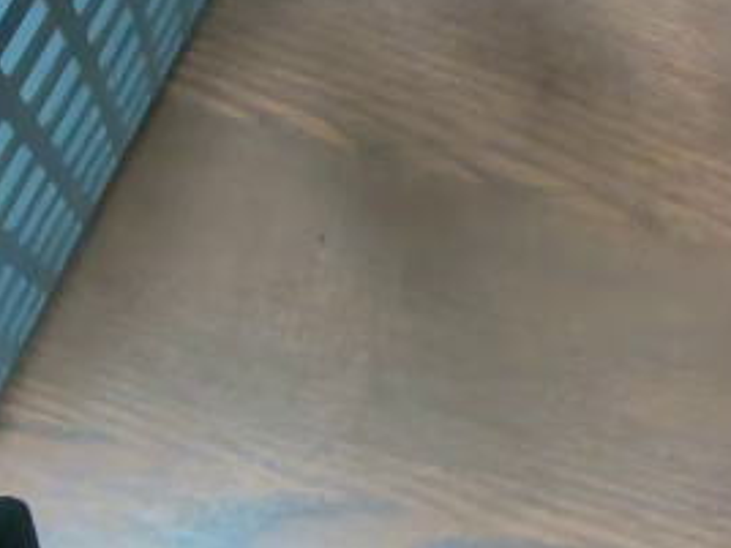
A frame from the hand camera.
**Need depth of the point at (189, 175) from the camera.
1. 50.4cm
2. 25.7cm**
1

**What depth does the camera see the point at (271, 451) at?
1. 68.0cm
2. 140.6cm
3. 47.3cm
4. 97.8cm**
3

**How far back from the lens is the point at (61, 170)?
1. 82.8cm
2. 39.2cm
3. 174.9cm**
2

